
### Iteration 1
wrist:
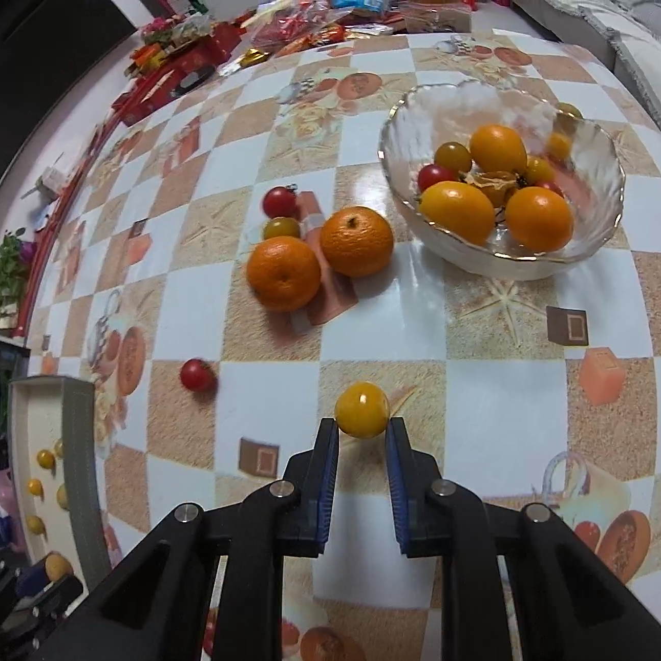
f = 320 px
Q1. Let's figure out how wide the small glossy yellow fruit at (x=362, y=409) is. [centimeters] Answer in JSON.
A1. {"answer_cm": 2.2}


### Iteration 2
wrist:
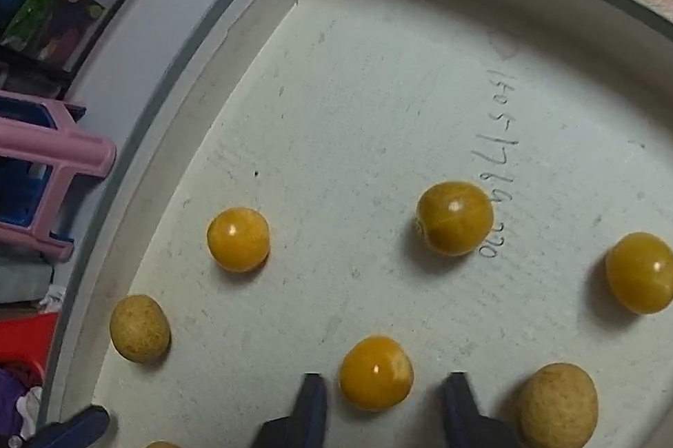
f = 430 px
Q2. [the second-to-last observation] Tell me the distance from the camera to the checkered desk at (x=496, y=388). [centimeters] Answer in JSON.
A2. {"answer_cm": 13.9}

